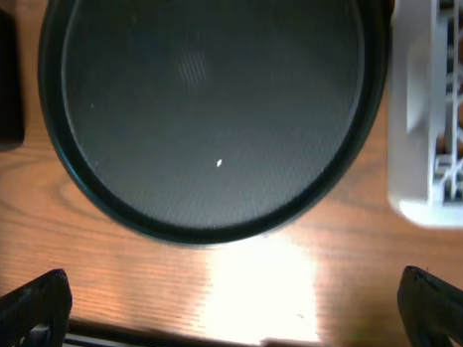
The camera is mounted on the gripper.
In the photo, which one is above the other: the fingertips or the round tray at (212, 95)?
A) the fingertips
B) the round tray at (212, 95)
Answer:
B
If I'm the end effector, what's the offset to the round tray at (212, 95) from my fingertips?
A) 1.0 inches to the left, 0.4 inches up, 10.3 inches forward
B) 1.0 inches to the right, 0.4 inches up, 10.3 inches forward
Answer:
A
